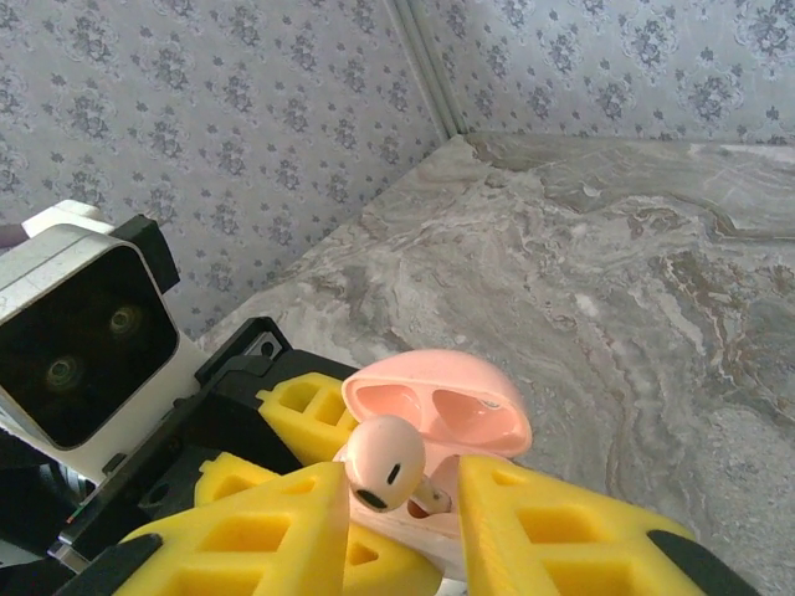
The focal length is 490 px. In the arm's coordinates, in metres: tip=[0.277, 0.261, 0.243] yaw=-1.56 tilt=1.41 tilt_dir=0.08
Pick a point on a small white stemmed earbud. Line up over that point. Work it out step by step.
Small white stemmed earbud: pixel (385, 450)
Spot straight below the gripper: (404, 482)
Error right in the picture ≈ 0.001 m
Error up in the picture ≈ 0.000 m
Picture right, in the arm's axes = (cos(yaw), sin(yaw)) = (cos(-1.56), sin(-1.56)) = (0.011, -1.000)
Picture up, in the arm's axes = (-sin(yaw), cos(yaw)) = (1.000, 0.011)
Move = error right × picture right + error up × picture up = 0.001 × (0.011, -1.000) + 0.000 × (1.000, 0.011) = (0.000, -0.001) m
New position = tip + move = (0.277, 0.261) + (0.000, -0.001) = (0.277, 0.260) m
Distance to move = √(0.000² + (-0.001)²) = 0.001 m
Lined up to begin with (within 0.02 m)? 0.001 < 0.02, so yes
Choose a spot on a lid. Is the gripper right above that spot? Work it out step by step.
Lid: pixel (456, 397)
Spot straight below the gripper: (404, 482)
Error right in the picture ≈ 0.012 m
Error up in the picture ≈ 0.021 m
Picture right, in the arm's axes = (cos(yaw), sin(yaw)) = (cos(-1.56), sin(-1.56)) = (0.011, -1.000)
Picture up, in the arm's axes = (-sin(yaw), cos(yaw)) = (1.000, 0.011)
Move = error right × picture right + error up × picture up = 0.012 × (0.011, -1.000) + 0.021 × (1.000, 0.011) = (0.021, -0.012) m
New position = tip + move = (0.277, 0.261) + (0.021, -0.012) = (0.298, 0.249) m
Distance to move = √(0.021² + (-0.012)²) = 0.024 m
Lined up (within 0.02 m)? 0.024 ≥ 0.02, so no
